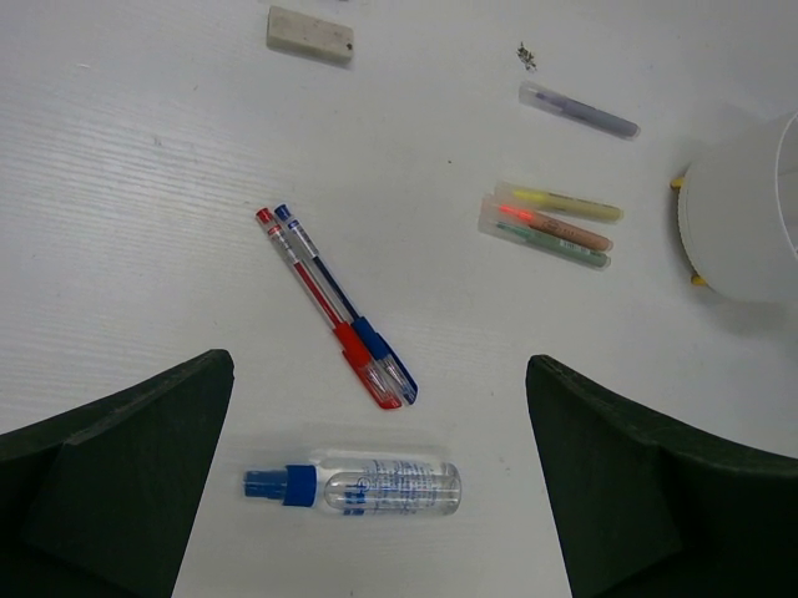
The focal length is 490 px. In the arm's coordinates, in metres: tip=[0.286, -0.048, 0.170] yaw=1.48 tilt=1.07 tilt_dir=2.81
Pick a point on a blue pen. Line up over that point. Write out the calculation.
Blue pen: pixel (372, 339)
Where the gripper would land: (281, 366)
Gap right in the image ≈ 0.055 m
Gap up in the image ≈ 0.017 m
Image right, in the arm's axes = (cos(yaw), sin(yaw)) = (cos(1.48), sin(1.48)) = (0.091, 0.996)
Image up, in the arm's axes = (-sin(yaw), cos(yaw)) = (-0.996, 0.091)
Move = gap right * image right + gap up * image up = 0.055 * (0.091, 0.996) + 0.017 * (-0.996, 0.091) = (-0.012, 0.056) m
New position = tip + move = (0.286, -0.048) + (-0.012, 0.056) = (0.274, 0.008) m
Distance to move = sqrt((-0.012)^2 + 0.056^2) = 0.057 m
Lined up to begin with (within 0.02 m)? 0.057 >= 0.02, so no
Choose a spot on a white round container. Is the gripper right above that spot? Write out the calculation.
White round container: pixel (738, 196)
Where the gripper would land: (281, 366)
Gap right in the image ≈ 0.318 m
Gap up in the image ≈ 0.127 m
Image right, in the arm's axes = (cos(yaw), sin(yaw)) = (cos(1.48), sin(1.48)) = (0.091, 0.996)
Image up, in the arm's axes = (-sin(yaw), cos(yaw)) = (-0.996, 0.091)
Move = gap right * image right + gap up * image up = 0.318 * (0.091, 0.996) + 0.127 * (-0.996, 0.091) = (-0.098, 0.328) m
New position = tip + move = (0.286, -0.048) + (-0.098, 0.328) = (0.188, 0.280) m
Distance to move = sqrt((-0.098)^2 + 0.328^2) = 0.342 m
Lined up (within 0.02 m)? 0.342 >= 0.02, so no
